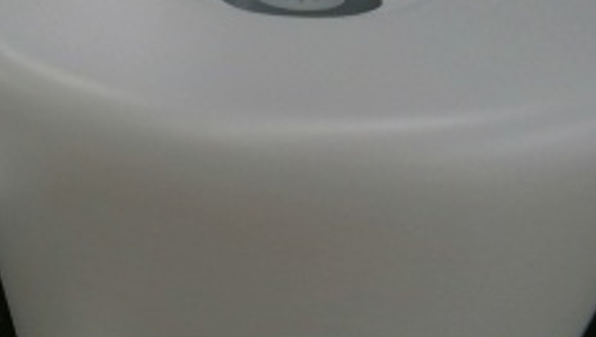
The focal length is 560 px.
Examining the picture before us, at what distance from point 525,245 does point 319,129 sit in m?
0.02

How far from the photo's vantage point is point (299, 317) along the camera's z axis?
0.174 feet

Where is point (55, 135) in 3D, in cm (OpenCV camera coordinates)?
(-2.2, -0.3, 4.8)

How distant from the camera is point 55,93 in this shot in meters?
0.05

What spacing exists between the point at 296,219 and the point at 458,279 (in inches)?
0.62

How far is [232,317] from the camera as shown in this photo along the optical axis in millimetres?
53

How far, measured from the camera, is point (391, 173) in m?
0.05

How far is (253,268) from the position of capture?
5.1 centimetres

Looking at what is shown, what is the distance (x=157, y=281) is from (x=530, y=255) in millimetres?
34

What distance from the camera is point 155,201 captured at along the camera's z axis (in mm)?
48

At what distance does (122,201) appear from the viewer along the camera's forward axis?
4.9 centimetres

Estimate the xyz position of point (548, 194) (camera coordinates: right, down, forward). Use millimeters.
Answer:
(21, 2, 50)

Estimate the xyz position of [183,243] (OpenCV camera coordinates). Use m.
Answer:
(-0.010, 0.007, 0.050)

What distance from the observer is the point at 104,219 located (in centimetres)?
5.0

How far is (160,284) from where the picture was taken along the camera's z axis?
52 millimetres
